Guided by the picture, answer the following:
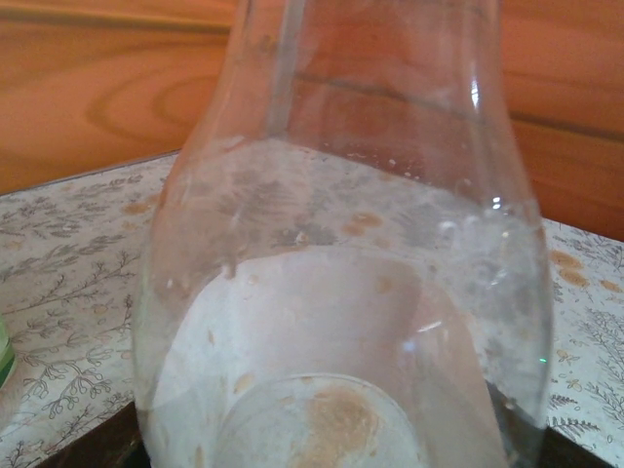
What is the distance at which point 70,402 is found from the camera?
0.221 meters

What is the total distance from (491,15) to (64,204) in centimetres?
62.9

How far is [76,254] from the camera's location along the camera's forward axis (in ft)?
1.132

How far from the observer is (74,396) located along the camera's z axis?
224 millimetres

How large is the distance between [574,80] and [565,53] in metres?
0.039

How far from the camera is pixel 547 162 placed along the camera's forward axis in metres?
0.573

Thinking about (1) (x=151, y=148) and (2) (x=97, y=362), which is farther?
(1) (x=151, y=148)

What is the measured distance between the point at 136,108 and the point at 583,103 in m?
0.653

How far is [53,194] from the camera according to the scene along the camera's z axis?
44.0cm

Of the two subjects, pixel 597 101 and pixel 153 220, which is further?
pixel 597 101

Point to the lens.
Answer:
(342, 293)

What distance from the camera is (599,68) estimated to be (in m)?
0.506

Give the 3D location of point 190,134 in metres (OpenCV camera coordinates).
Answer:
(-0.220, -0.179, 0.684)

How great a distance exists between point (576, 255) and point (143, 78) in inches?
25.44

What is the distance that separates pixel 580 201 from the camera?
0.568 meters

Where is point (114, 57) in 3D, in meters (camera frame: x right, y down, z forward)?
(-0.276, -0.245, 0.525)

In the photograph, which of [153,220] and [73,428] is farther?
[153,220]

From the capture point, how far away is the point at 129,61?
0.544 meters
